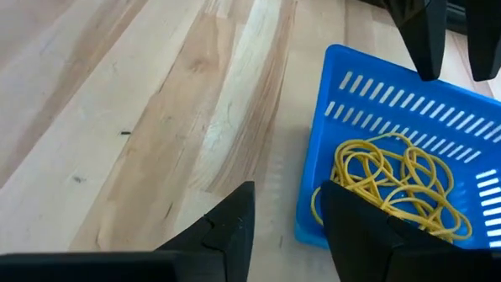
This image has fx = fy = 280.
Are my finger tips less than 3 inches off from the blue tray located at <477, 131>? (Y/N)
N
